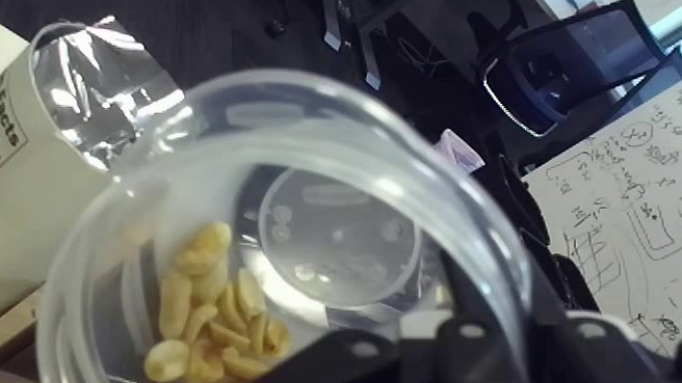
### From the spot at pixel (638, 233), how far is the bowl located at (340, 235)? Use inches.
About 65.6 inches apart.

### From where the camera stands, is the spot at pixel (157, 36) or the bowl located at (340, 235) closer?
The bowl located at (340, 235) sits closer.

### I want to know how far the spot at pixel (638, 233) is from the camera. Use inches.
Roughly 66.9 inches from the viewpoint.

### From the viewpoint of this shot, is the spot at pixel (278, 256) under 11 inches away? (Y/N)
Y

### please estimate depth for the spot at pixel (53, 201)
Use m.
The camera is 0.246 meters from the spot at pixel (53, 201).

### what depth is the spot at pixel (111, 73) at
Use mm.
270 millimeters.

